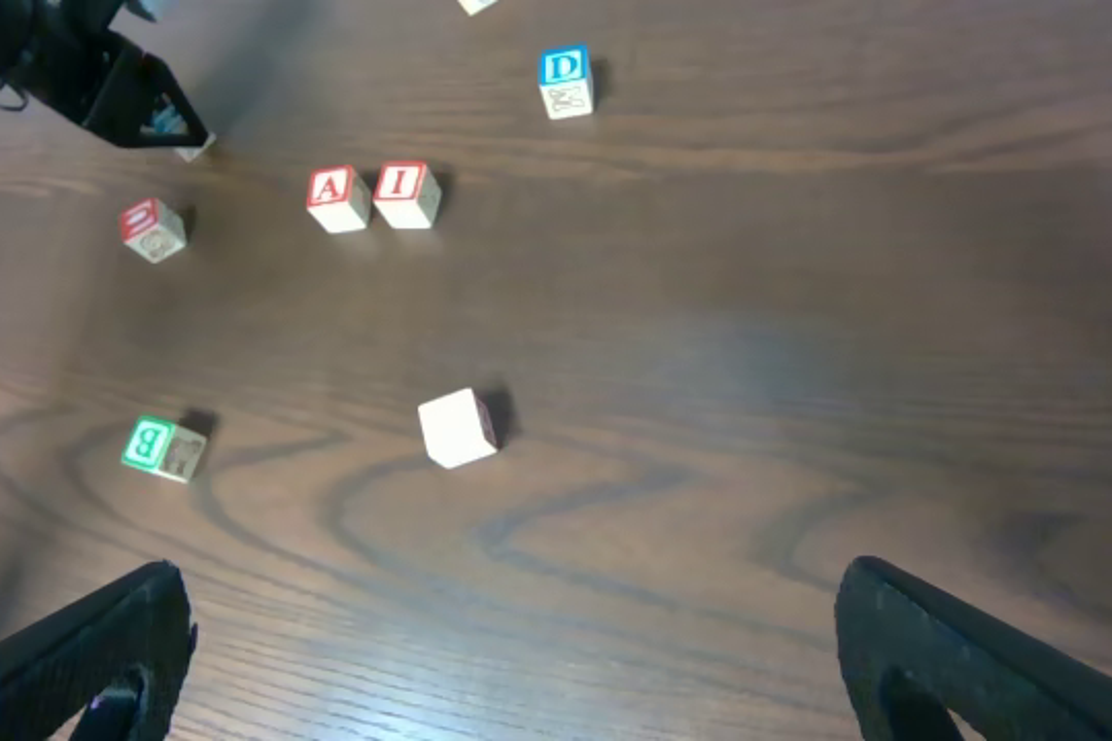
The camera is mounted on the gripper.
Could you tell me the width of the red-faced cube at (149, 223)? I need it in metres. 0.043 metres
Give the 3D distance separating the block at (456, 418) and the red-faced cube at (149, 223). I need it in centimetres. 28.8 centimetres
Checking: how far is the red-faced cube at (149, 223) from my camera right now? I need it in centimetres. 47.1 centimetres
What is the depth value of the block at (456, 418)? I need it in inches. 13.7 inches
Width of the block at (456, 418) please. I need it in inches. 1.4 inches
